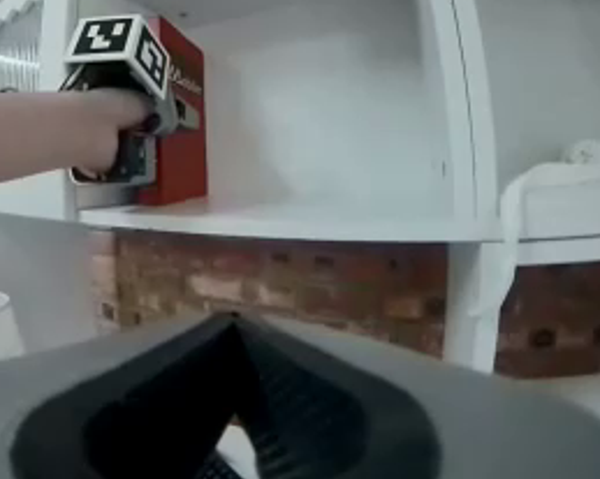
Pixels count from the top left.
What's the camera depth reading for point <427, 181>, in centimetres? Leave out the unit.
45.5
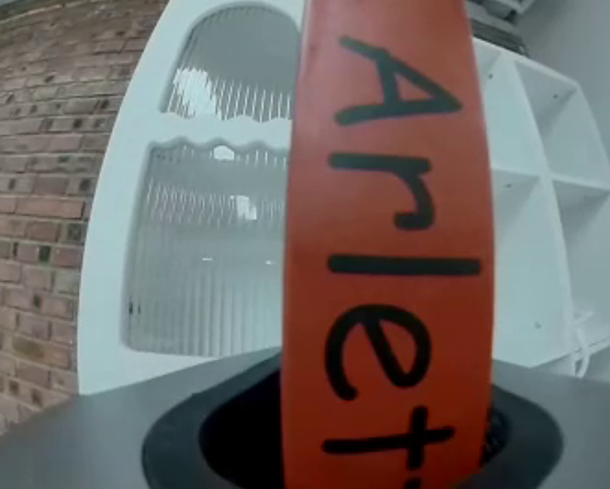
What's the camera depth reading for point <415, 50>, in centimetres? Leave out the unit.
5.8
